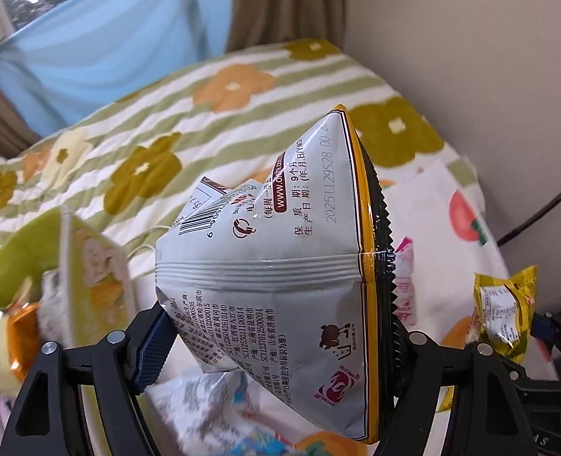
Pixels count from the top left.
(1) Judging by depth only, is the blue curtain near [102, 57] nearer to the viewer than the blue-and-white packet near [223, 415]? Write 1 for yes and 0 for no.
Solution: 0
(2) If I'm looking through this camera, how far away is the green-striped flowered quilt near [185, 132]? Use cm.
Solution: 76.2 centimetres
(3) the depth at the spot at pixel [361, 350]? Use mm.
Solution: 70 millimetres
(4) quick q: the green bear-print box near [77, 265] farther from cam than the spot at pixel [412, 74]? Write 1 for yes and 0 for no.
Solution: 0
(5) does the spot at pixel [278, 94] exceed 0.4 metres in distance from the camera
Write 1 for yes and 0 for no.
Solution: 1
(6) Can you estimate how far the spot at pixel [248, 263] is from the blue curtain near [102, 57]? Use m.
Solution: 1.418 metres
